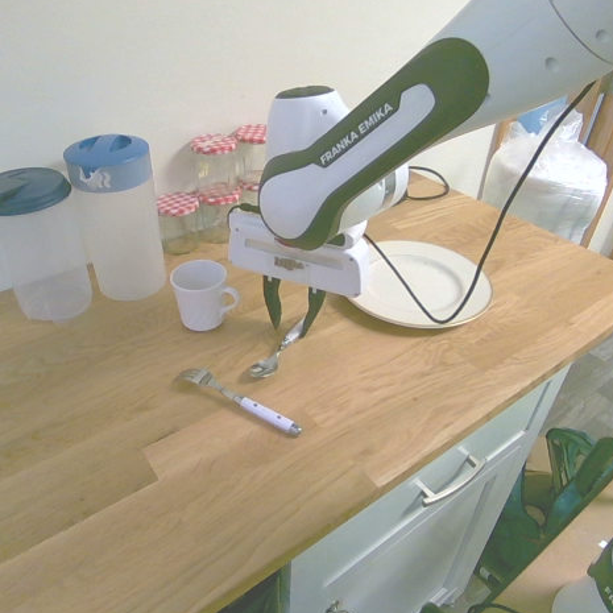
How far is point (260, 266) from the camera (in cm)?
72.7
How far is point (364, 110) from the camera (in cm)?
42.0
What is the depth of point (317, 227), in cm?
49.4
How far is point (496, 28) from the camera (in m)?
0.36
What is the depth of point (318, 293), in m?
0.72
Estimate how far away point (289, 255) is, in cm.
69.8
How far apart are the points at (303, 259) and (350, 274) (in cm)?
6.6
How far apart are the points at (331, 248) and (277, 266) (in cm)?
9.4
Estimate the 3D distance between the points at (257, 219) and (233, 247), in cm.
5.5
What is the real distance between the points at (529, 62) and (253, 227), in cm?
39.7
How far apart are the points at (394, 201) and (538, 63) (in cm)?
22.1
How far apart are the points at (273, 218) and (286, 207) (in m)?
0.02
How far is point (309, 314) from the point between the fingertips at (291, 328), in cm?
5.6
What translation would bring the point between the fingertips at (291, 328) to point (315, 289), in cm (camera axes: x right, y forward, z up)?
2.9, -7.4, 5.8
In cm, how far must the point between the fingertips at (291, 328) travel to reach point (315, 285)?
11.1
